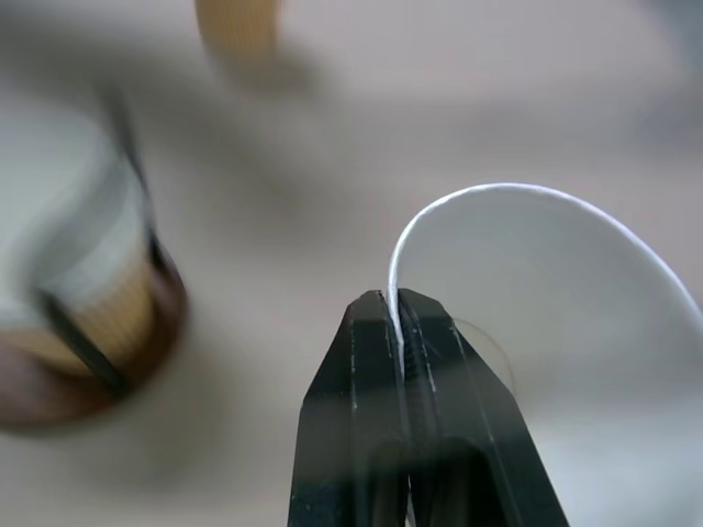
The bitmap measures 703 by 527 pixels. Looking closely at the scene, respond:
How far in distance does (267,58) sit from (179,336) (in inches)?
8.79

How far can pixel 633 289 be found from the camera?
4.31 inches

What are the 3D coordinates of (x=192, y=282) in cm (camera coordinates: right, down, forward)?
(-8.2, 1.0, 23.2)

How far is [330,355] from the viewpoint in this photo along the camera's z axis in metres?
0.07

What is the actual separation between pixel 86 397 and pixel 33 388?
0.02m

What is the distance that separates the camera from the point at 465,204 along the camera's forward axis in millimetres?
100

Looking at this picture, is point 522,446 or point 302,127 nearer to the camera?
point 522,446

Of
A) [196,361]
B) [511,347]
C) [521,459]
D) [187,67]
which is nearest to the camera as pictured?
[521,459]

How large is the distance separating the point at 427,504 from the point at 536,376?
0.09 m

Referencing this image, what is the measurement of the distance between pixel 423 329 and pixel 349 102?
29.2cm

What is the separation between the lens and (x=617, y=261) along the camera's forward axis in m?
0.11

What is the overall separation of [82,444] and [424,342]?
18.4cm

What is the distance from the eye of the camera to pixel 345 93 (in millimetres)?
335

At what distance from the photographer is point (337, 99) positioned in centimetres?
33.0

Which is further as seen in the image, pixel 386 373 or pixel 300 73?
pixel 300 73

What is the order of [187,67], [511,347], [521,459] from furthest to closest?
1. [187,67]
2. [511,347]
3. [521,459]

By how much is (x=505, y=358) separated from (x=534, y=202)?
2.44 inches

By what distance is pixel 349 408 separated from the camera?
0.201ft

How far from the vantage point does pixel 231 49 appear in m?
0.32

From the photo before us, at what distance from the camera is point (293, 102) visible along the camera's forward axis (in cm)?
31.6

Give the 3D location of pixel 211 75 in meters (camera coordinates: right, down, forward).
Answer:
(-0.095, -0.133, 0.305)

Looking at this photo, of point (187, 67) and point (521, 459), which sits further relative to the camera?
point (187, 67)

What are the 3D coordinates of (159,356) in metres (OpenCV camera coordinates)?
(-0.091, 0.045, 0.210)
